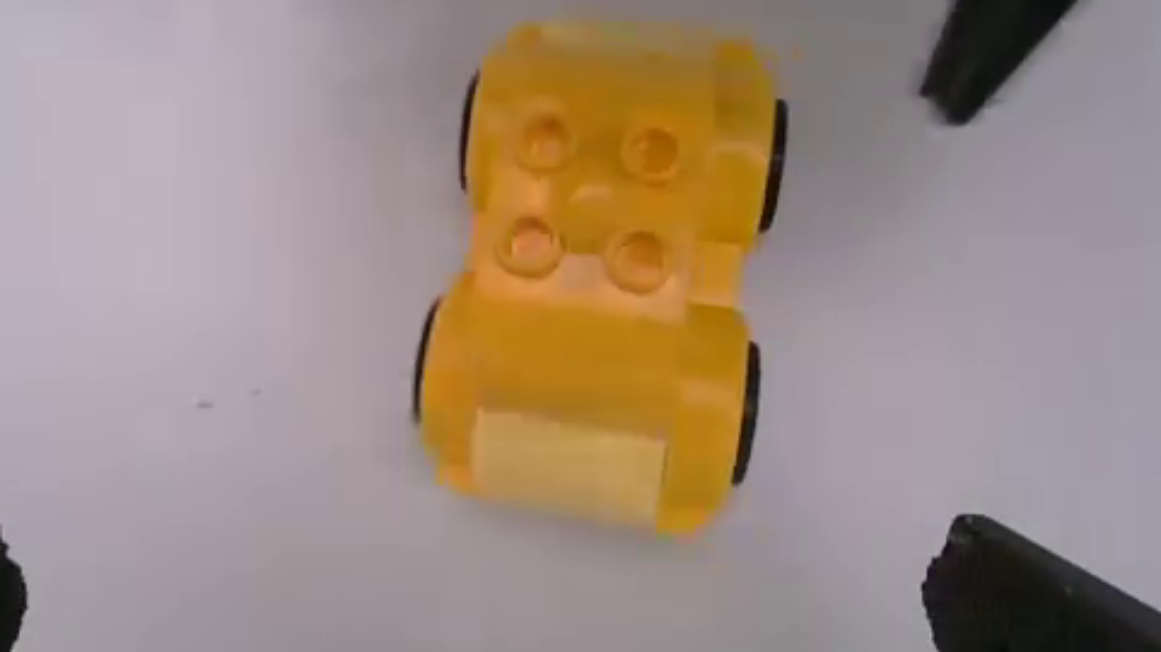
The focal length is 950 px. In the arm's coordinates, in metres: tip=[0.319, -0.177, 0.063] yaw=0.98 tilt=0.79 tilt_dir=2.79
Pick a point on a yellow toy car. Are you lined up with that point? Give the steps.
Yellow toy car: at (578, 385)
Going straight down, the gripper lands at: (582, 544)
Offset right in the picture ≈ 0.005 m
Offset up in the picture ≈ 0.025 m
Picture right, in the arm's axes = (cos(yaw), sin(yaw)) = (cos(0.98), sin(0.98)) = (0.557, 0.830)
Picture up, in the arm's axes = (-sin(yaw), cos(yaw)) = (-0.830, 0.557)
Move = offset right × picture right + offset up × picture up = 0.005 × (0.557, 0.830) + 0.025 × (-0.830, 0.557) = (-0.018, 0.018) m
New position = tip + move = (0.319, -0.177) + (-0.018, 0.018) = (0.301, -0.159) m
Distance to move = √((-0.018)² + 0.018²) = 0.025 m
Lined up (within 0.02 m)? 0.025 ≥ 0.02, so no
